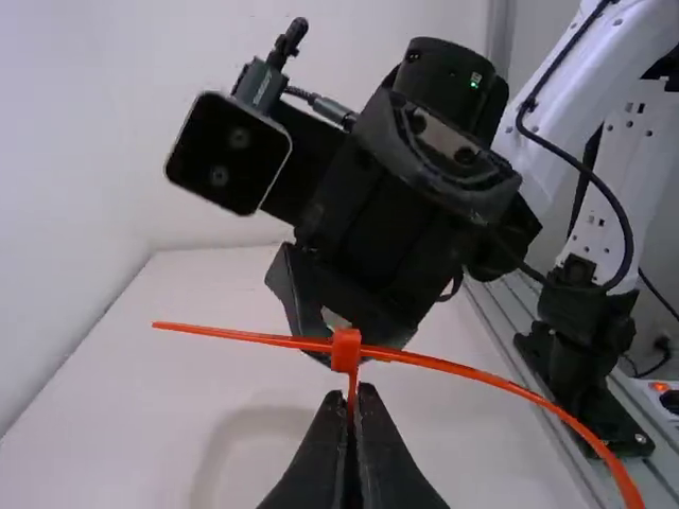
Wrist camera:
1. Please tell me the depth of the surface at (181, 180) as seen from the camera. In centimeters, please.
About 17.3cm from the camera.
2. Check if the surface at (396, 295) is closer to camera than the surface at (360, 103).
Yep
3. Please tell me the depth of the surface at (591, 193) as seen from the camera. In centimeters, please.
I'd say 39.8cm.
